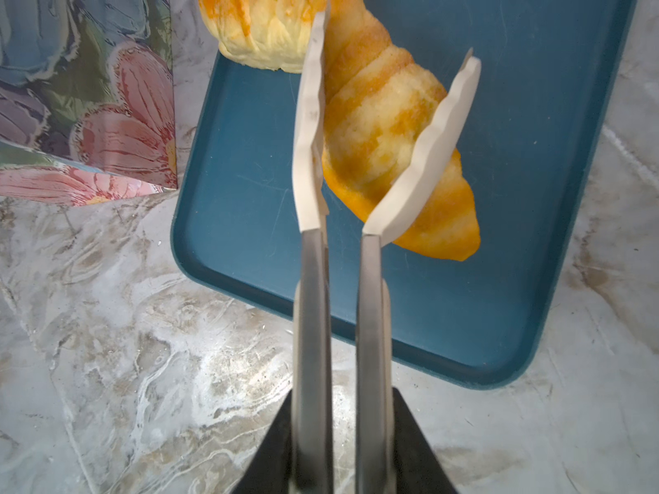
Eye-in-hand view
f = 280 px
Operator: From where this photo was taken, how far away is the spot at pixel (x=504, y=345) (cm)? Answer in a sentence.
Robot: In this image, the depth of the spot at pixel (x=504, y=345) is roughly 17.3 centimeters.
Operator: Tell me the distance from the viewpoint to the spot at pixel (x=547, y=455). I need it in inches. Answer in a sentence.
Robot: The spot at pixel (x=547, y=455) has a depth from the camera of 6.6 inches.
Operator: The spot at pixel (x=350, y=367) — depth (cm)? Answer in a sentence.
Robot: The depth of the spot at pixel (x=350, y=367) is 20.1 centimeters.
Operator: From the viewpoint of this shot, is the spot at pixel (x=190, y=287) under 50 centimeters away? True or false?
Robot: True.
